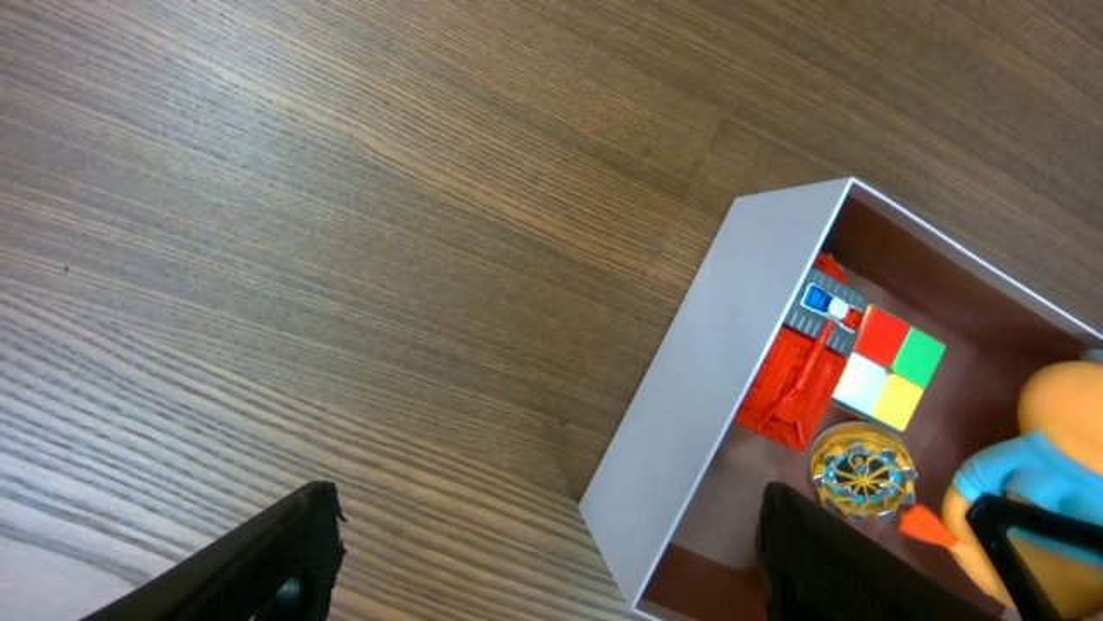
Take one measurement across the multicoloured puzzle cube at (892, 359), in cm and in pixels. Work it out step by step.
Physical size ≈ 4.7 cm
Opposite edges: (865, 414), (909, 326)
Size in the image = √((909 − 865)² + (414 − 326)²) = 98 px
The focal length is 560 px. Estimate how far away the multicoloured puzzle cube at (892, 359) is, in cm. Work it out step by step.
Depth = focal length × physical size / size in the image = 560 × 4.7 / 98 = 26.9 cm
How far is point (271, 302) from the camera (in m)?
0.267
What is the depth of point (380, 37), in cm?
26.3
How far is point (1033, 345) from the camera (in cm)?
28.9
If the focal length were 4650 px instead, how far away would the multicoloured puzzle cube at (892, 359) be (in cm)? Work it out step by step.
Depth = focal length × physical size / size in the image = 4650 × 4.7 / 98 = 223.0 cm
